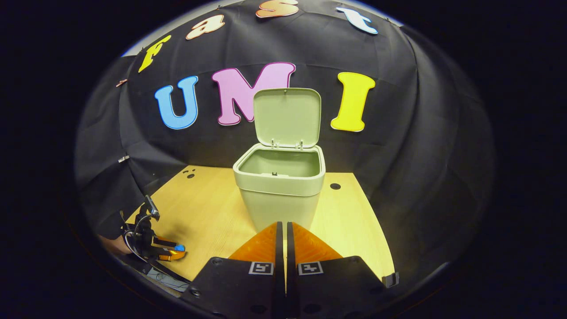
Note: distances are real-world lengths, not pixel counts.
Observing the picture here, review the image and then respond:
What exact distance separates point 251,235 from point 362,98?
69.4 centimetres

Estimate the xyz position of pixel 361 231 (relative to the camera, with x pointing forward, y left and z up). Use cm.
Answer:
(36.3, -25.3, -25.0)

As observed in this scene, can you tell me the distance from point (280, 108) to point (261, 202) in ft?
0.920

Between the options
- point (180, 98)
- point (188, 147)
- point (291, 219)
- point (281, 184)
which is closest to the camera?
point (281, 184)

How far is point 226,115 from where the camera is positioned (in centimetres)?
56.3

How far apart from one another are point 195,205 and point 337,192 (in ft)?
2.036

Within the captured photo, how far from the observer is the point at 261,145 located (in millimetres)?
434

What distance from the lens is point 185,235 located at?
34.8cm

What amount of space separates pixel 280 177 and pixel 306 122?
210 millimetres

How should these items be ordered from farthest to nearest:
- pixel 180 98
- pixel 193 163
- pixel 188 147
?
pixel 193 163 > pixel 188 147 > pixel 180 98

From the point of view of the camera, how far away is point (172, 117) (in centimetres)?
54.3

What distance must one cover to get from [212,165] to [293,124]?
2.099 feet

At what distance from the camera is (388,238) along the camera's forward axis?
50.3 cm

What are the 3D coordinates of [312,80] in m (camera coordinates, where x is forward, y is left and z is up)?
(0.442, -0.108, 0.356)

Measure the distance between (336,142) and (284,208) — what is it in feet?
1.463

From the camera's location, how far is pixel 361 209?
457 mm

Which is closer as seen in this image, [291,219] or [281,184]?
[281,184]

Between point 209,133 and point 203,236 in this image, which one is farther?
point 209,133

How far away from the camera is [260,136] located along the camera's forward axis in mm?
425

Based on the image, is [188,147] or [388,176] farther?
[188,147]

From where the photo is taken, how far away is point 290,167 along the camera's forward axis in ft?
1.546

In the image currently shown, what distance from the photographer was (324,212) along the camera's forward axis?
474mm

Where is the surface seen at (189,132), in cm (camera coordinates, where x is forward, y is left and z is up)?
(63.1, 50.6, 19.2)
